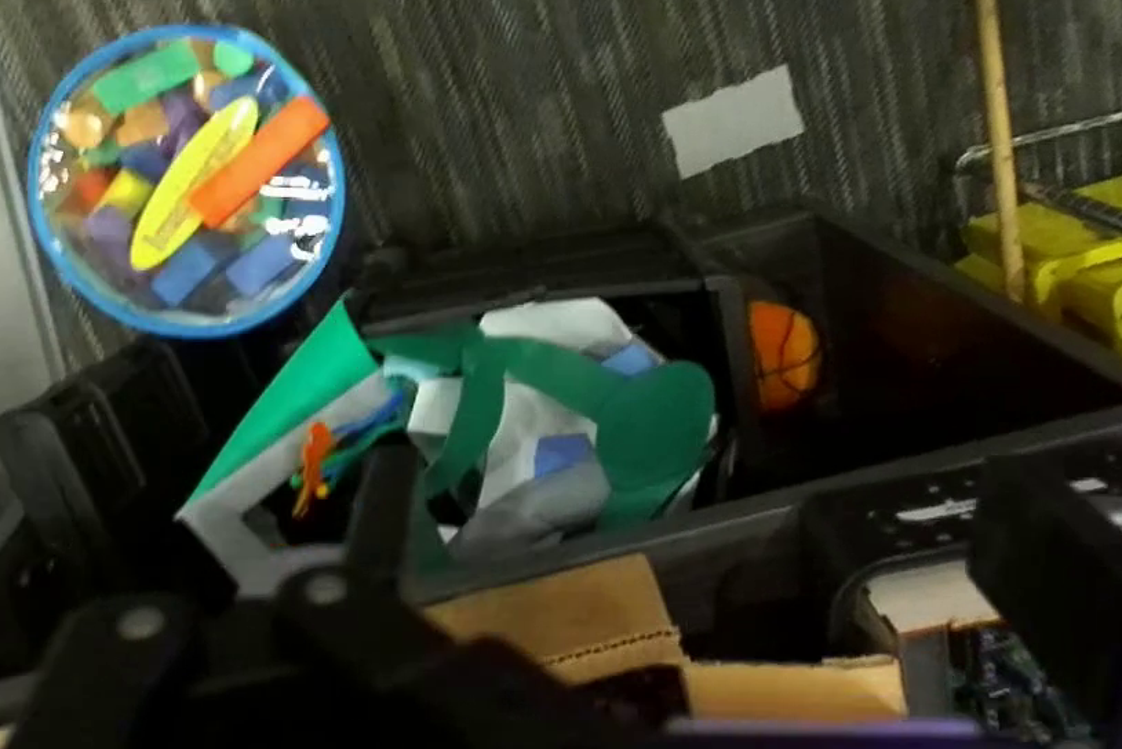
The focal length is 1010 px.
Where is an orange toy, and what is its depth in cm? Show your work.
Pixel: (784, 338)
Edges: (780, 304), (793, 404)
Apparent span = sqrt((793 - 780)^2 + (404 - 304)^2) = 101 px
Physical span ≈ 12.3 cm
Depth = focal length * physical span / apparent span = 1010 * 12.3 / 101 = 123.0 cm
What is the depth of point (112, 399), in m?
1.020
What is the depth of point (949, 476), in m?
0.632
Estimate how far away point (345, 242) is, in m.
1.312
